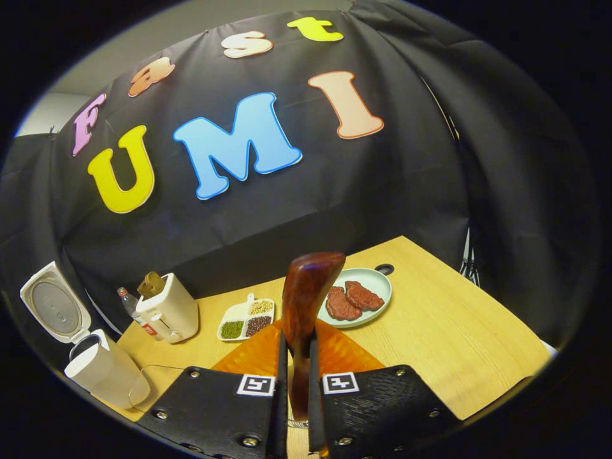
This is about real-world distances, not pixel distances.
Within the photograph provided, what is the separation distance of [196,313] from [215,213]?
1.235 ft

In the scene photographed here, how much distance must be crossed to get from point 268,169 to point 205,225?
29.2cm

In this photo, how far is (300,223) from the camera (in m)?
0.651

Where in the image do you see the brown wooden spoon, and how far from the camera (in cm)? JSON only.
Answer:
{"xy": [304, 299], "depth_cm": 9.3}

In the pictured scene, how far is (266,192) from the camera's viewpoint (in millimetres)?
620

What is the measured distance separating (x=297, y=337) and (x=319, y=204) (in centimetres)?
56.4

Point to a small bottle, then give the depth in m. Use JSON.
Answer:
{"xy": [132, 309], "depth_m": 0.392}

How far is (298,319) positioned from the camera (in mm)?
97

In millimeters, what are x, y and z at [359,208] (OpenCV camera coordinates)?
(173, -76, 648)

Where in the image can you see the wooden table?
(460, 344)

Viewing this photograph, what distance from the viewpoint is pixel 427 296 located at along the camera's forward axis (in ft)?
1.177

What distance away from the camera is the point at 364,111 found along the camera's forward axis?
0.560m

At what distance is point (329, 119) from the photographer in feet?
1.878

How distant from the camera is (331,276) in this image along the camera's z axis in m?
0.093

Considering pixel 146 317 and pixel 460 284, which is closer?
pixel 460 284

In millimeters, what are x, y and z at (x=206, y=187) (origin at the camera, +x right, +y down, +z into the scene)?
(-321, -155, 595)

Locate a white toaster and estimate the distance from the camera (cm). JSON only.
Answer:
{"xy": [170, 312], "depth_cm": 41.3}

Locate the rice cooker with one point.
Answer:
(103, 376)

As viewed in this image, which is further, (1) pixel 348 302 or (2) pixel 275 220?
(2) pixel 275 220

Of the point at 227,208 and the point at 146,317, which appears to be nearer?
the point at 146,317

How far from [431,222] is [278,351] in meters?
0.722

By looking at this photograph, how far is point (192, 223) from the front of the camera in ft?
2.017
